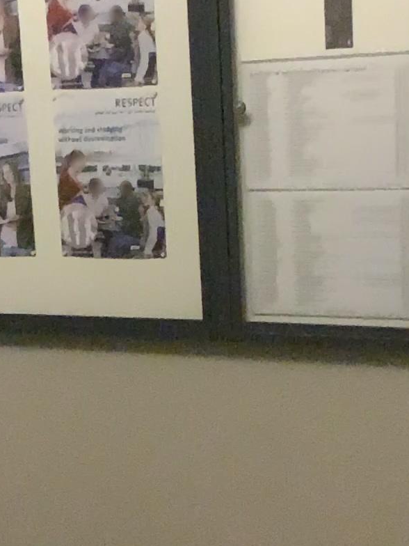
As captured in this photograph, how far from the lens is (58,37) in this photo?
9.10 feet

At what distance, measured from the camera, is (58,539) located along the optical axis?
3.04 metres

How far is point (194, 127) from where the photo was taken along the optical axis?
8.57 feet

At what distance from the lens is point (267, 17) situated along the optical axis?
256 cm

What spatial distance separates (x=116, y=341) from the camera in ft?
9.40

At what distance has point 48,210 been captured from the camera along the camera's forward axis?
2872 millimetres

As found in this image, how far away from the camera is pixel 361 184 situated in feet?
8.38

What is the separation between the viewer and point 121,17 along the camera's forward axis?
2696 millimetres

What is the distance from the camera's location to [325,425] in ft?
8.86
